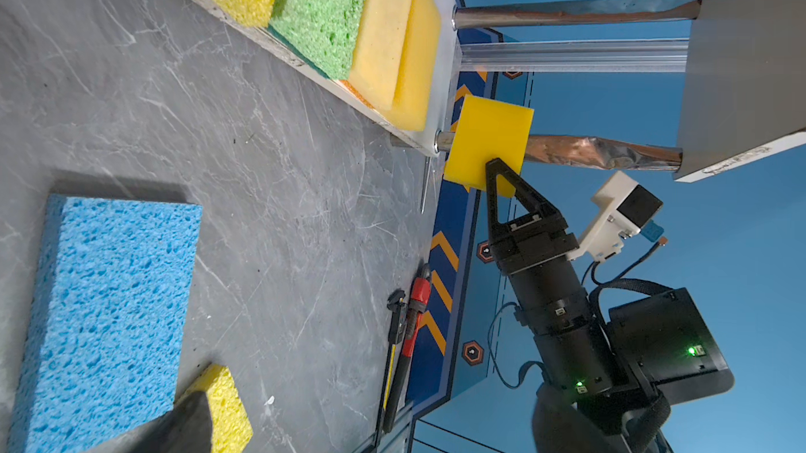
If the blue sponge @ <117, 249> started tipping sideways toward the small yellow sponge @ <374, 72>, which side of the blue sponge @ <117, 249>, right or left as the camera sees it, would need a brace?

Right

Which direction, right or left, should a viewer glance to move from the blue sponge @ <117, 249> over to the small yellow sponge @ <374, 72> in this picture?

Right

